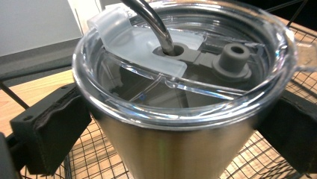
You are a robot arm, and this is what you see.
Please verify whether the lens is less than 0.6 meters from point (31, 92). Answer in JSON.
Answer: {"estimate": true}
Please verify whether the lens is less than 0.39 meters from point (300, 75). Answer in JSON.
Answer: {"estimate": true}
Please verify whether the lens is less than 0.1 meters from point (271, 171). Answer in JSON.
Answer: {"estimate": false}
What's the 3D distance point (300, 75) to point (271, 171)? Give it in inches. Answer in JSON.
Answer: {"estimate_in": 7.9}
